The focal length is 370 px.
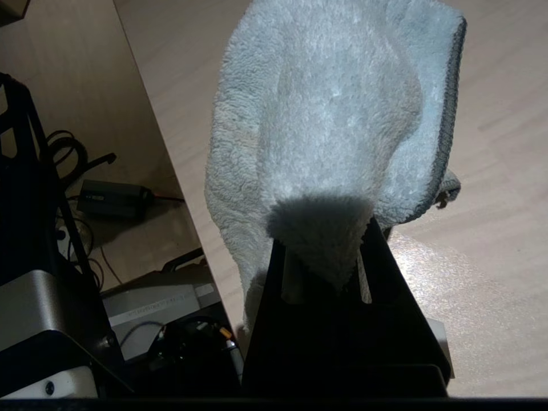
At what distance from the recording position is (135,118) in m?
1.303

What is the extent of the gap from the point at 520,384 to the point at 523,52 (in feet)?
0.720

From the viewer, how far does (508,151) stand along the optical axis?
0.234 meters

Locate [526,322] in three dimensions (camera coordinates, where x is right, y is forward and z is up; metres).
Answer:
(0.151, 0.209, -0.070)

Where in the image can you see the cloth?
[323, 115]

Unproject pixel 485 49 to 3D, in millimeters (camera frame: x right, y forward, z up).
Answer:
(152, 254, 112)

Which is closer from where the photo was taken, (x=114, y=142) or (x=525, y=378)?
(x=525, y=378)

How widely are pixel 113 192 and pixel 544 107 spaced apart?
117.5 centimetres

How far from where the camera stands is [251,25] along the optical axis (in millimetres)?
117

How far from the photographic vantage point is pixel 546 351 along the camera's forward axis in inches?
8.00

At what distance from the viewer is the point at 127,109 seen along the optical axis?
1.318 metres

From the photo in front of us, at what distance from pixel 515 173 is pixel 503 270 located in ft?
0.211

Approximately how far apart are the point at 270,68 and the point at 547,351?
0.223m

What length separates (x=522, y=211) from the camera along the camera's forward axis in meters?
0.223

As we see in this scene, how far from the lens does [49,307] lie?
11.72 inches

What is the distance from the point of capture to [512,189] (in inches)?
8.98

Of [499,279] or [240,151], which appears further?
[499,279]
